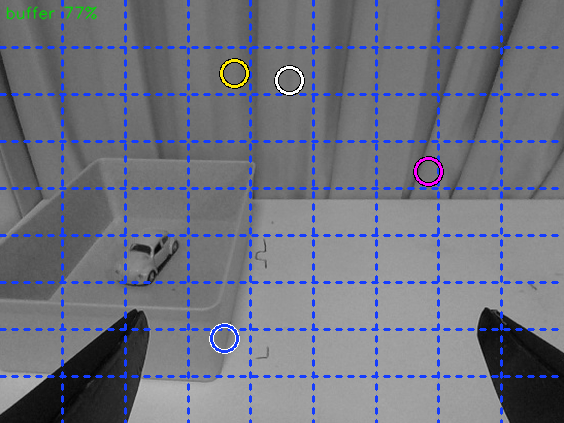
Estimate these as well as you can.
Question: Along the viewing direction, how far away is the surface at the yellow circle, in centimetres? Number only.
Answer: 57.0

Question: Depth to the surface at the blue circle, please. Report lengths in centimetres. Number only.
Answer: 38.4

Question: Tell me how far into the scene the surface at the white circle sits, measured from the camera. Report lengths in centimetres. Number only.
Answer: 56.7

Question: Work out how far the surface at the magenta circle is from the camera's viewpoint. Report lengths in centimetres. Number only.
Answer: 65.9

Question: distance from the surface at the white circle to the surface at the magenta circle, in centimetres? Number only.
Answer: 26.6

